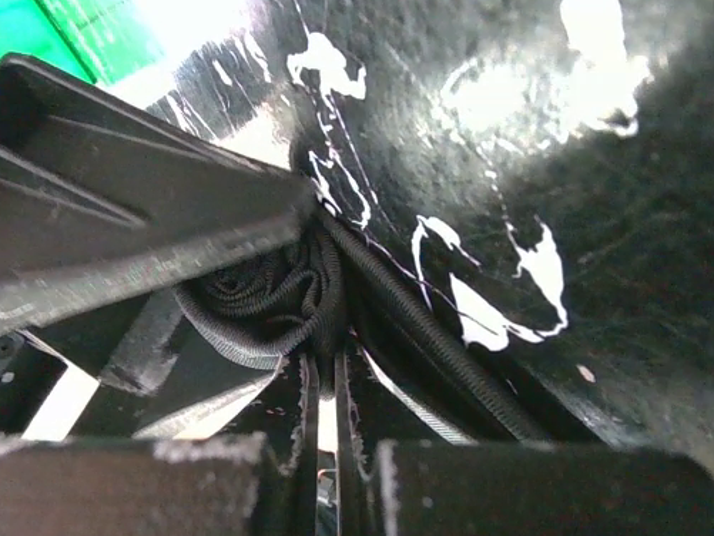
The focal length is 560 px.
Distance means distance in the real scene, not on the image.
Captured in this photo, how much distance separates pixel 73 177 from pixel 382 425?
0.290 feet

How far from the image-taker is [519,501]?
0.107 feet

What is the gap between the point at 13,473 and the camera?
3.2 cm

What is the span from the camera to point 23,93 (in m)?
0.129

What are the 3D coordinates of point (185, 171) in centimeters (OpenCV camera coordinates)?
(-3.8, -2.1, 12.2)

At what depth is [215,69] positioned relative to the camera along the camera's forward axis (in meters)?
0.129

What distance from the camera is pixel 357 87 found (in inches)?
3.05

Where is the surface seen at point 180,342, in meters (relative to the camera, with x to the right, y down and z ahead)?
(-0.059, 0.025, 0.183)

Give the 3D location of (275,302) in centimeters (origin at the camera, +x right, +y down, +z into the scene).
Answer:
(-1.9, 0.8, 12.7)

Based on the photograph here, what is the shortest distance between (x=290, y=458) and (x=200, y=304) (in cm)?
6.4

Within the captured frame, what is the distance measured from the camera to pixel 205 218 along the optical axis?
4.42 inches

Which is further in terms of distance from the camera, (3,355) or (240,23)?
(3,355)

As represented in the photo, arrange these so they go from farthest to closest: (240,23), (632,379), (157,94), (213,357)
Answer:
(157,94) > (213,357) > (240,23) > (632,379)

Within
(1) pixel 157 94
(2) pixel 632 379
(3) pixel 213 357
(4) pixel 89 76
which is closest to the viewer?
(2) pixel 632 379

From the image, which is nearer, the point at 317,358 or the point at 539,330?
the point at 539,330

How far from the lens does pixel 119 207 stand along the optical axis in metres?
0.116

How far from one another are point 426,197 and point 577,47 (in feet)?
0.130

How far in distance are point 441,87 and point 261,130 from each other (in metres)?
0.078

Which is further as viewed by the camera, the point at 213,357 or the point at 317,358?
the point at 213,357

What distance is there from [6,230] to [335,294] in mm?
73

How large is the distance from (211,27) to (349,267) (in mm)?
59

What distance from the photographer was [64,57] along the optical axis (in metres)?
0.411

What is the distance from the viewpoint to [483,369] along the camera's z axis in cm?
11.0
